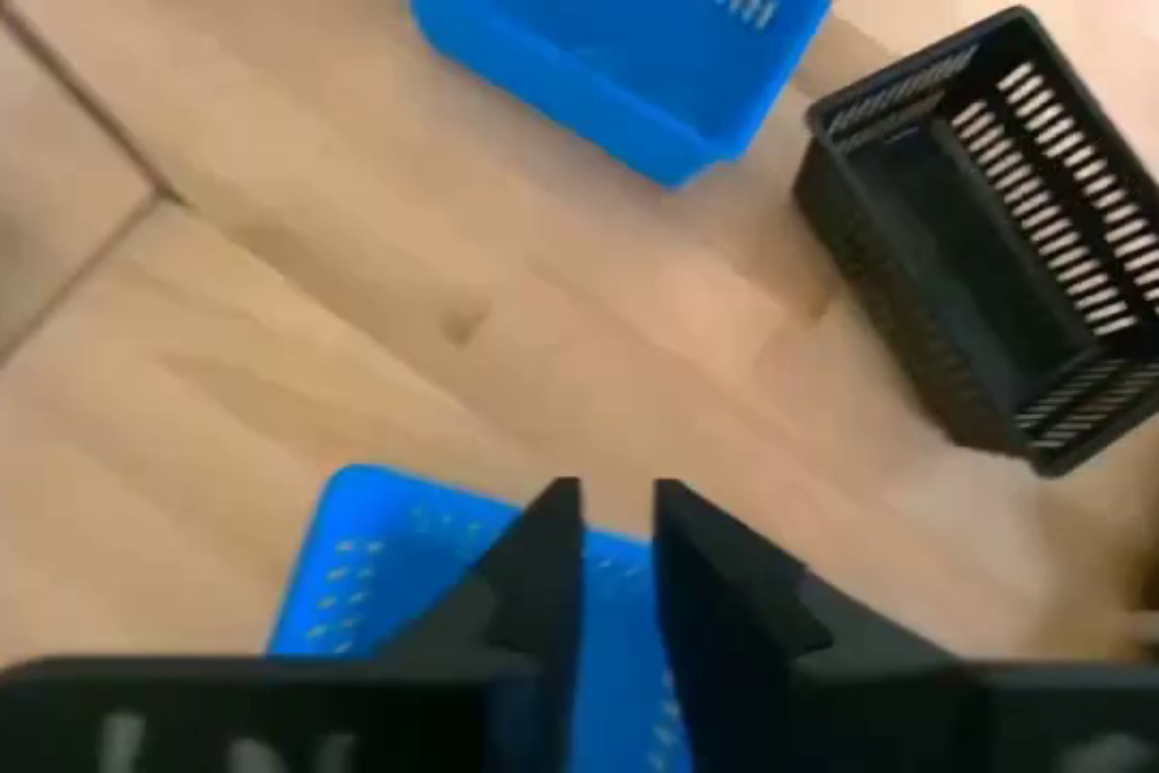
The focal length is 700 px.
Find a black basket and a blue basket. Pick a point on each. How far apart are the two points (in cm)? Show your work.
Black basket: at (1052, 301), depth ≈ 30.7 cm
Blue basket: at (655, 74), depth ≈ 30.1 cm
Gap across the image ≈ 20.4 cm
Depth gap = 30.7 − 30.1 = 0.6 cm
Straight-line distance = √(gap across the image² + depth gap²) = √(20.4² + 0.6²) = 20.4 cm
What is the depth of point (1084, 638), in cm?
28.4
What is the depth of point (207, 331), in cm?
21.1
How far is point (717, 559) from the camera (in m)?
0.074
